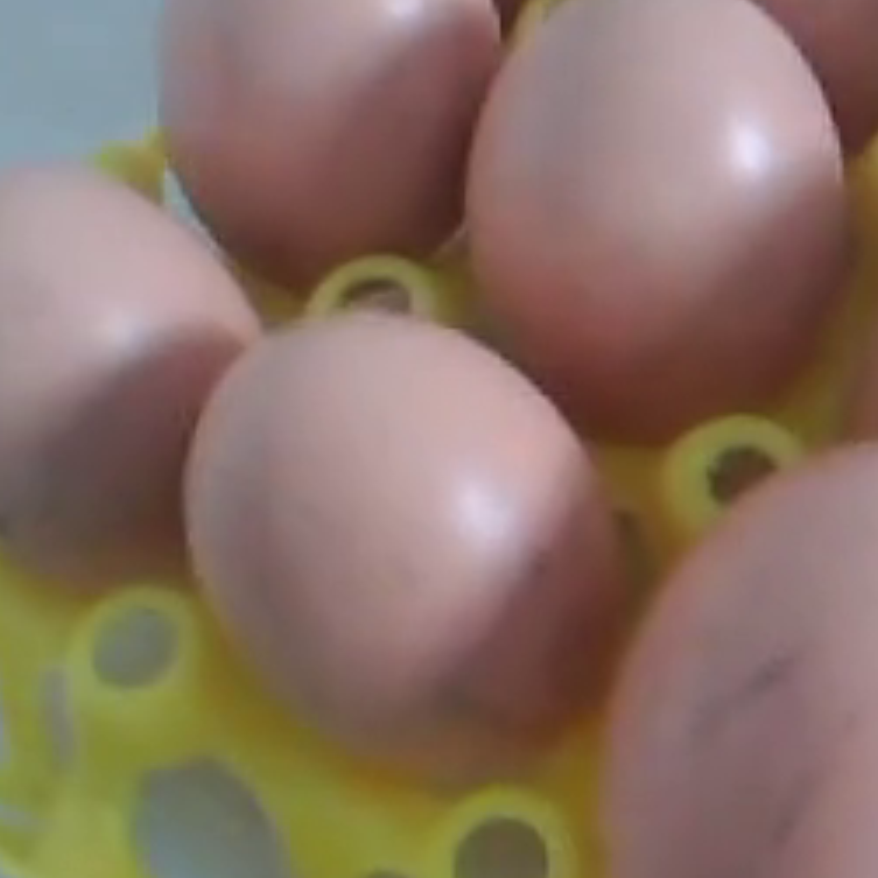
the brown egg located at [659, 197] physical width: 4.1 cm
